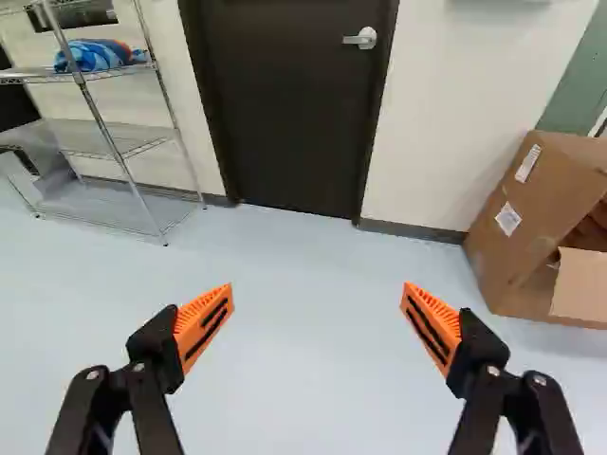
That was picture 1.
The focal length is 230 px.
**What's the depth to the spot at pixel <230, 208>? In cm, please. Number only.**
167

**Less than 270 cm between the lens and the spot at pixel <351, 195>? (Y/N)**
Y.

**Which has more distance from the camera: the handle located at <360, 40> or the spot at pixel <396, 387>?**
handle located at <360, 40>

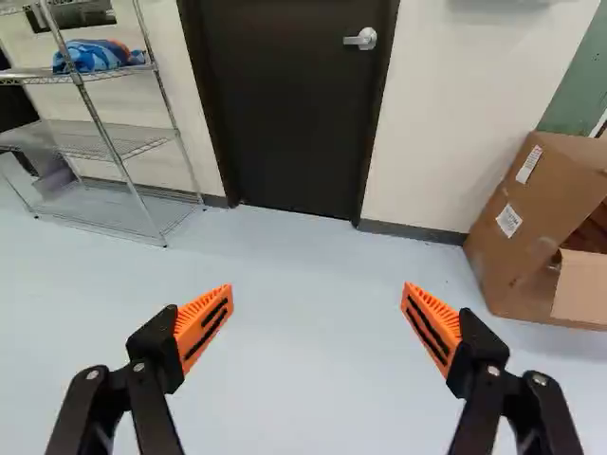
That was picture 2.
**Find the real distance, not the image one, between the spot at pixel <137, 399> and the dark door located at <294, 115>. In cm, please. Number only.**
136

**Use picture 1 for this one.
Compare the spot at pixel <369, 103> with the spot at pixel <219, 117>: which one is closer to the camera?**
spot at pixel <369, 103>

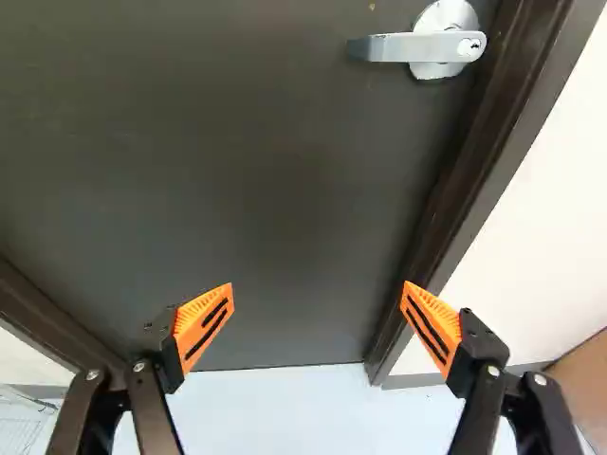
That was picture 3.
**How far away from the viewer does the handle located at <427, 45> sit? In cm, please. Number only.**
23

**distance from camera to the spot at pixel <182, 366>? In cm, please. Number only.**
12

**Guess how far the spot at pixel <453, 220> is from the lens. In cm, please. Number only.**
37

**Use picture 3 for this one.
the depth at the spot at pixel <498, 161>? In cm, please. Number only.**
29

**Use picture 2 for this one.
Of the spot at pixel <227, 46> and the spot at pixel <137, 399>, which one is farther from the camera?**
spot at pixel <227, 46>

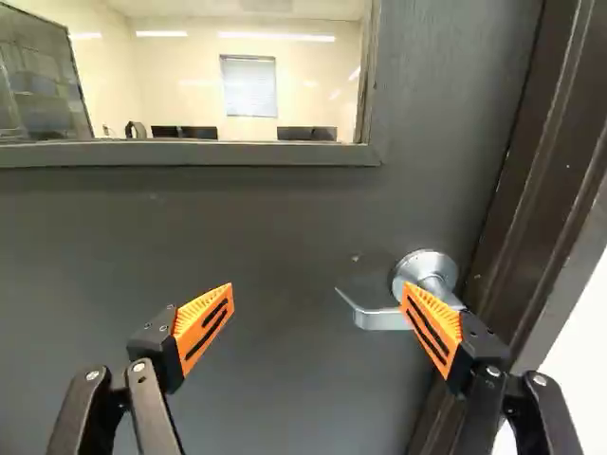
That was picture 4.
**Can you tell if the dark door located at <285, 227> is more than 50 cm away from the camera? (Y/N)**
N.

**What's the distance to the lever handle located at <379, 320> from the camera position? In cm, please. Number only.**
24

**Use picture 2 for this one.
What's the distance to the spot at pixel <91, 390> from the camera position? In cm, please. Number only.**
9

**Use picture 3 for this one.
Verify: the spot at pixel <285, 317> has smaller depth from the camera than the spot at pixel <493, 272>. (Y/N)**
N.

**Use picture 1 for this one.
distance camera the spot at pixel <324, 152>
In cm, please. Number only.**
131

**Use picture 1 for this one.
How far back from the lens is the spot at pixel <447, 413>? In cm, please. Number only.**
74

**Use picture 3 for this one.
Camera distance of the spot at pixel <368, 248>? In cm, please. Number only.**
49

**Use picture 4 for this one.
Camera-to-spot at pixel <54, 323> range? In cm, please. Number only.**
28

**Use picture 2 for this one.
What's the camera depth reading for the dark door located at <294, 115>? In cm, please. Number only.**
123

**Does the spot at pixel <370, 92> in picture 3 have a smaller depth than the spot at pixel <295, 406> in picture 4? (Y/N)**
Y.

